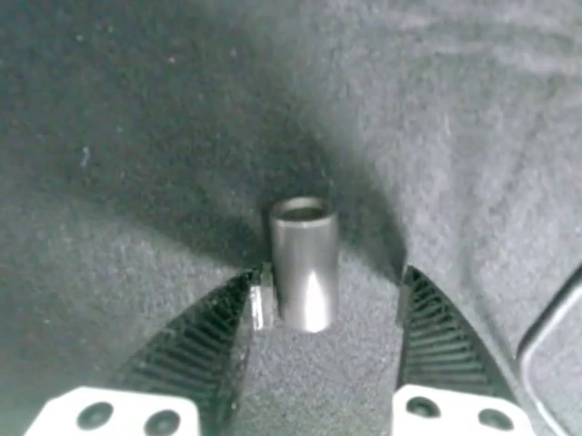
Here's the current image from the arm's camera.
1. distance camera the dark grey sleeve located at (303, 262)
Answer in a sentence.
From where the picture was taken, the dark grey sleeve located at (303, 262) is about 4.5in away.
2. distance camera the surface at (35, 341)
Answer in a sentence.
From where the picture was taken, the surface at (35, 341) is about 5.5in away.
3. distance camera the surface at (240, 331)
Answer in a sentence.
From where the picture was taken, the surface at (240, 331) is about 4.1in away.
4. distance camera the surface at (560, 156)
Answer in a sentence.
From where the picture was taken, the surface at (560, 156) is about 4.3in away.
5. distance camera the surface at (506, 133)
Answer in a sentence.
From where the picture was taken, the surface at (506, 133) is about 4.2in away.
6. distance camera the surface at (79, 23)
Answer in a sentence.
From where the picture was taken, the surface at (79, 23) is about 3.8in away.
